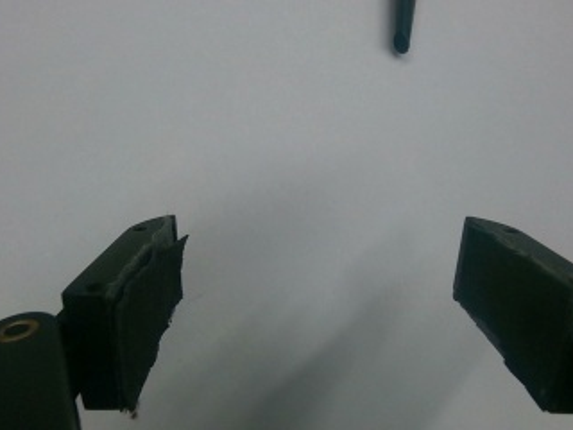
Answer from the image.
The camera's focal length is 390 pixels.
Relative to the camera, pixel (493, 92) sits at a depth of 21 cm.
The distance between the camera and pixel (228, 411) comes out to 12 cm.
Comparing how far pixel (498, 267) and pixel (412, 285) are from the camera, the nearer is pixel (498, 267).
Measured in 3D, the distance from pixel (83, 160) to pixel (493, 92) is 21 cm.
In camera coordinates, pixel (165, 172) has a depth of 16 cm.
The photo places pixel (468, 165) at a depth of 18 cm.
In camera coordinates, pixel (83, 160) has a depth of 16 cm.
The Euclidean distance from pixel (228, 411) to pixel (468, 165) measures 15 cm.
